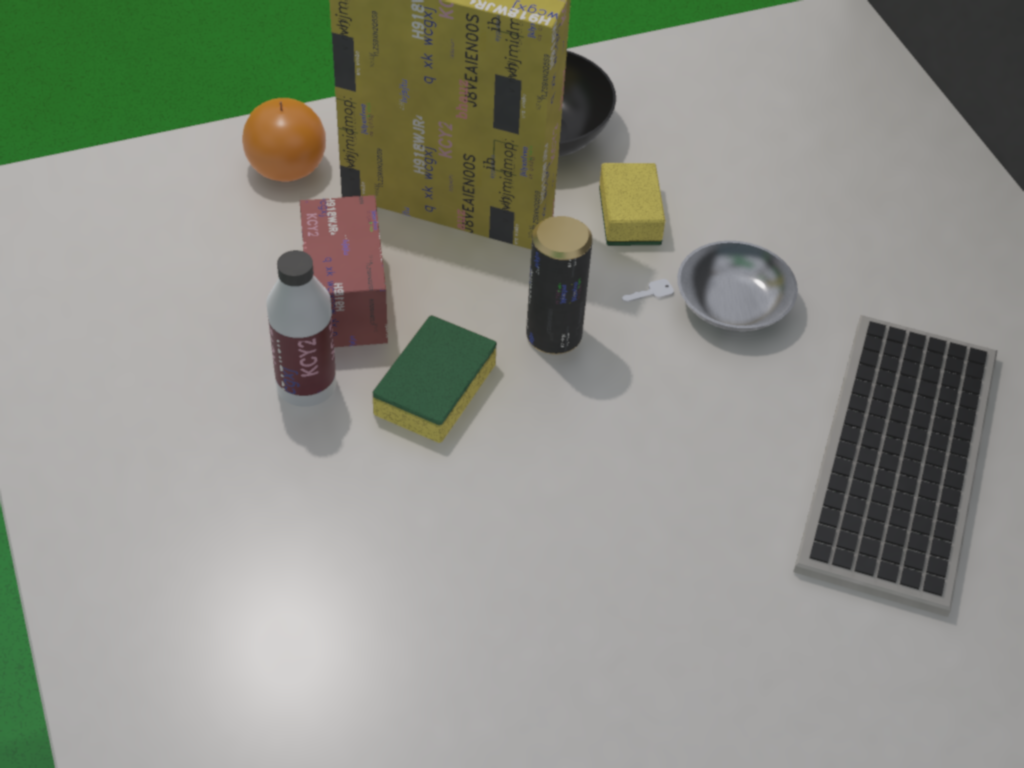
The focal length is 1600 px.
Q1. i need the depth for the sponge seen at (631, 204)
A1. about 1.57 metres

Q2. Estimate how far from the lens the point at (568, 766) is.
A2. about 1.22 metres

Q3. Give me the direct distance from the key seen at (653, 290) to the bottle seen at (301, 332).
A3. about 0.37 metres

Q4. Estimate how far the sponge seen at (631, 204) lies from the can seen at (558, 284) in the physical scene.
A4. about 0.20 metres

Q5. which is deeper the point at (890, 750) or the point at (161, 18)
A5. the point at (161, 18)

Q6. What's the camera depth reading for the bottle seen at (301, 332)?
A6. about 1.36 metres

